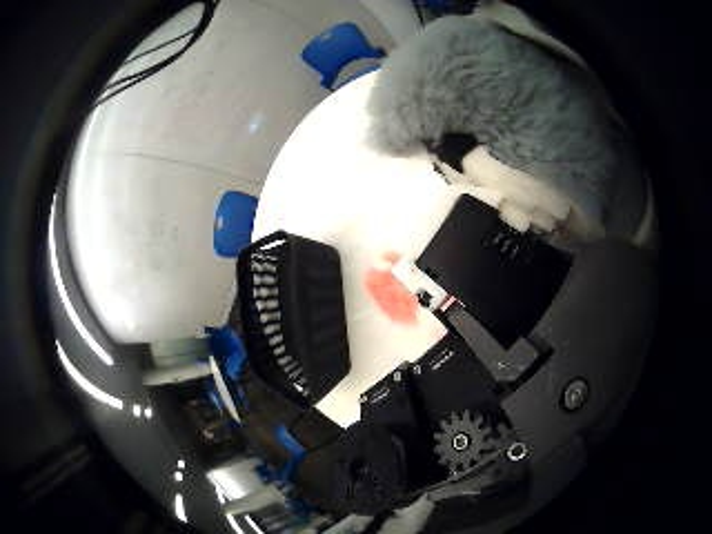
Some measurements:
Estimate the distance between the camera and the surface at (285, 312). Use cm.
about 48.7 centimetres
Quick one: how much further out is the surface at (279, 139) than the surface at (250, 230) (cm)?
about 35.7 centimetres
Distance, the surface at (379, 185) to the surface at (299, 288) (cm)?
about 24.9 centimetres
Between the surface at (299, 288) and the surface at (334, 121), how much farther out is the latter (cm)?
about 13.8 centimetres
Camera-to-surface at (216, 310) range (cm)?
about 272.3 centimetres
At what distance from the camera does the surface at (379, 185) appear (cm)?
about 31.9 centimetres
